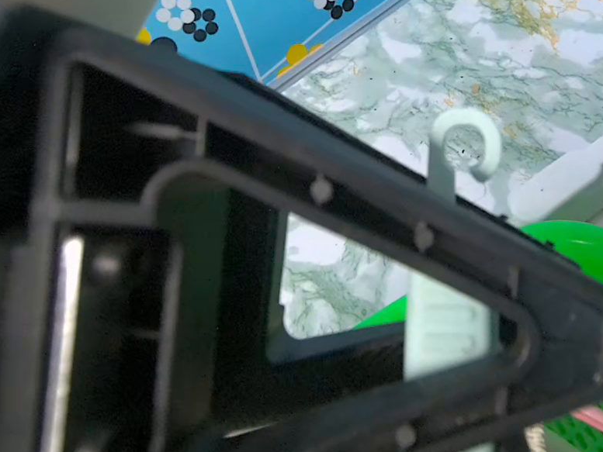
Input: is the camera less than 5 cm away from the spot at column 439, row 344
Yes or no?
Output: no
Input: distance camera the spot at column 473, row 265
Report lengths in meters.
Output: 0.07 m
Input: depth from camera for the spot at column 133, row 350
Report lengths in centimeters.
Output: 8 cm
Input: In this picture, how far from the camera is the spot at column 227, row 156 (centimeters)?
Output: 7 cm
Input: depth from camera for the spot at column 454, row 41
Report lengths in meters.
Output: 0.52 m
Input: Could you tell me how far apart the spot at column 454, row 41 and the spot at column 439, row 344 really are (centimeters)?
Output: 51 cm
